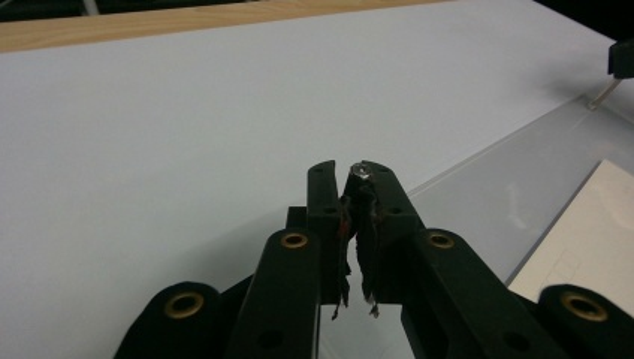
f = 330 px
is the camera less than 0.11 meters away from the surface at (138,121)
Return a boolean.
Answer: False
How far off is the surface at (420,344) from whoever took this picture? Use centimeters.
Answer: The surface at (420,344) sits about 6.8 centimeters away.
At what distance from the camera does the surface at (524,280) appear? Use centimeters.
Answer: About 15.5 centimeters from the camera.
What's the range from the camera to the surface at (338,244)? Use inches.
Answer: I'd say 3.2 inches.
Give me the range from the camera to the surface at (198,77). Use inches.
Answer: The depth is 8.5 inches.
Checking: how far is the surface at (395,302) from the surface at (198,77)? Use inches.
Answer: Roughly 7.6 inches.
